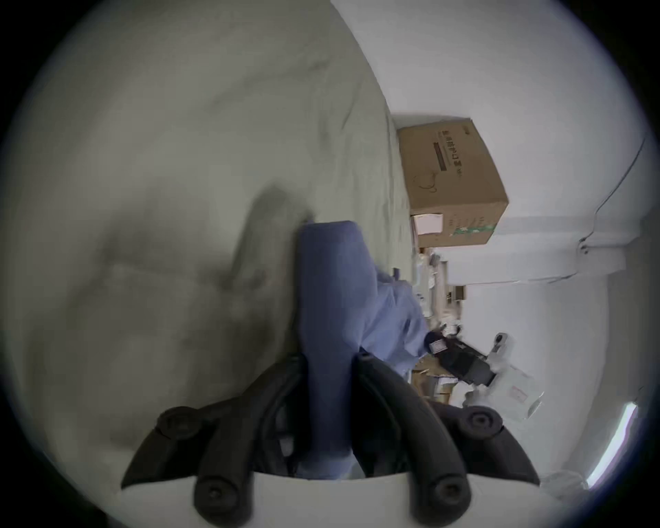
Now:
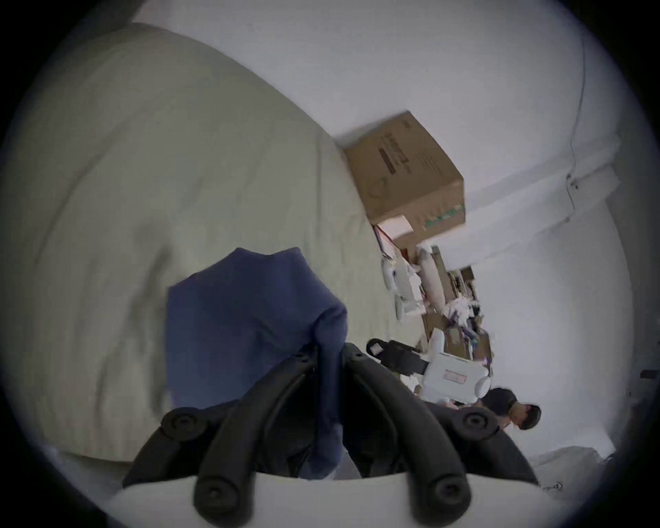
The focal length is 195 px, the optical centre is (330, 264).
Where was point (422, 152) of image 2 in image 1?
[476, 163]
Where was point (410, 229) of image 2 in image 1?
[439, 231]
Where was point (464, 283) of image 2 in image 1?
[455, 300]
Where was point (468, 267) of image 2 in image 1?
[462, 287]
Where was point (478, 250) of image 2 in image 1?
[477, 273]
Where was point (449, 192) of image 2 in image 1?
[490, 209]
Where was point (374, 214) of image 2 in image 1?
[416, 204]
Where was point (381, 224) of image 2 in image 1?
[418, 216]
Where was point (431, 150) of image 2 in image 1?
[485, 164]
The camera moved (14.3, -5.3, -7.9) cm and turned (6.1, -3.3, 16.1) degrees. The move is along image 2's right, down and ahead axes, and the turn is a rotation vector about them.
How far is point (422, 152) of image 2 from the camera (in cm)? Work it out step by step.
Same point in image 1: (476, 163)
Lens distortion: too large to triangulate
Depth: about 79.5 cm
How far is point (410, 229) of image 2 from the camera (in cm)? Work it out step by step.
Same point in image 1: (439, 231)
Lens distortion: too large to triangulate
Depth: about 102.5 cm
